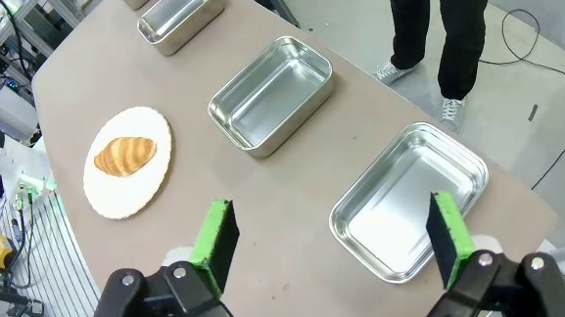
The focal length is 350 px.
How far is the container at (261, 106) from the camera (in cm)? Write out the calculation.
Real size ~ 18.9 cm
Edge pixels: (230, 138), (316, 52)
Apparent size = sqrt((316 - 230)**2 + (138 - 52)**2) = 122 px
Distance from the camera = focal length * real size / apparent size = 350 * 18.9 / 122 = 54.2 cm
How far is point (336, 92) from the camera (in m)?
0.555
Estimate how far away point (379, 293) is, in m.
0.395
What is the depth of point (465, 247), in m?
0.098
